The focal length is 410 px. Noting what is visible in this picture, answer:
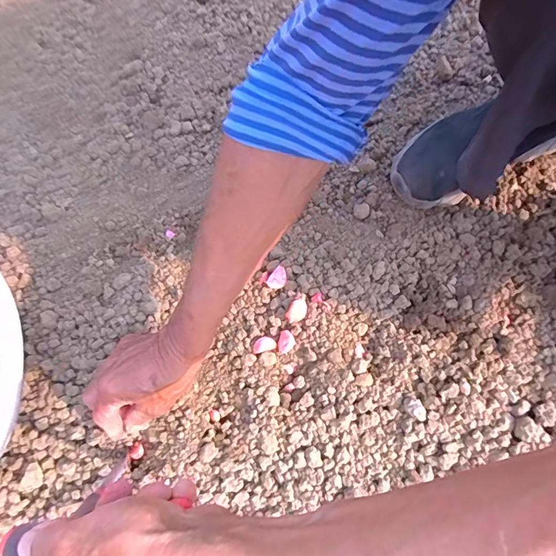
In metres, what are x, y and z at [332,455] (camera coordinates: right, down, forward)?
(0.062, 0.200, 0.463)

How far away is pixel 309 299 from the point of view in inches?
20.21

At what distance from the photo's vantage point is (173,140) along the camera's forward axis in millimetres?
578

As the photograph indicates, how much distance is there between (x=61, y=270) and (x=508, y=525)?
0.527 meters

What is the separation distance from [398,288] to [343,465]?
222mm

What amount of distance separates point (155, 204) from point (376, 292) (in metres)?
0.316

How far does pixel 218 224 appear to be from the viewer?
1.097 ft

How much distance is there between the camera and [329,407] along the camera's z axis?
1.537 ft

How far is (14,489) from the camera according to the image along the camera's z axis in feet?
1.448

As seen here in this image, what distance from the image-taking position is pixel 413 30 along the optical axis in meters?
0.225

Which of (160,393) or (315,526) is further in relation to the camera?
(160,393)

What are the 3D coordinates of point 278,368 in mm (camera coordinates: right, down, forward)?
(1, 109, 494)

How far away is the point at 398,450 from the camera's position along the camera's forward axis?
0.468 m

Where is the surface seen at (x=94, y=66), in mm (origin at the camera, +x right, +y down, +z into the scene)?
(-279, -321, 623)

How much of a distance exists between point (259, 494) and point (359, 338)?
210 millimetres

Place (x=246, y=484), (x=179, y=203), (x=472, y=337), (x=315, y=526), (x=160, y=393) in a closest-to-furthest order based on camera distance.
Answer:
(x=315, y=526) → (x=160, y=393) → (x=246, y=484) → (x=472, y=337) → (x=179, y=203)

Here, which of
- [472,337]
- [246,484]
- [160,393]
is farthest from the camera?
[472,337]

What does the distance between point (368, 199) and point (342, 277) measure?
4.61 inches

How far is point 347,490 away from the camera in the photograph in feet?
1.486

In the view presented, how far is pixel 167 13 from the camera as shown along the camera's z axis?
651mm

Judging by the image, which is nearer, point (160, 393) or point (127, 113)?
point (160, 393)

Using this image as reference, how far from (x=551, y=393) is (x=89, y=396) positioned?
527mm

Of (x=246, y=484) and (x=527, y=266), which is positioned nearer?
(x=246, y=484)
